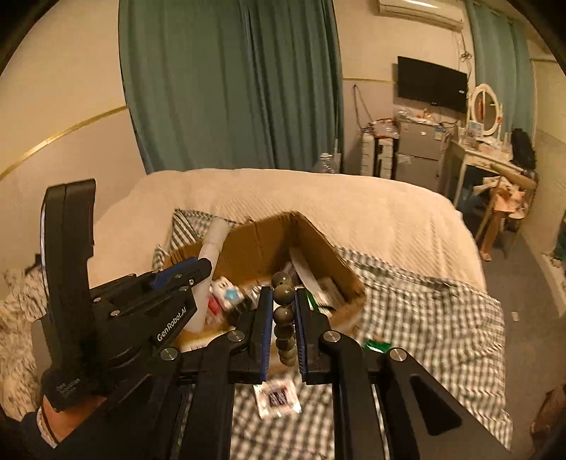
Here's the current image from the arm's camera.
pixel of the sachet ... <278, 398>
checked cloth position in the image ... <425, 311>
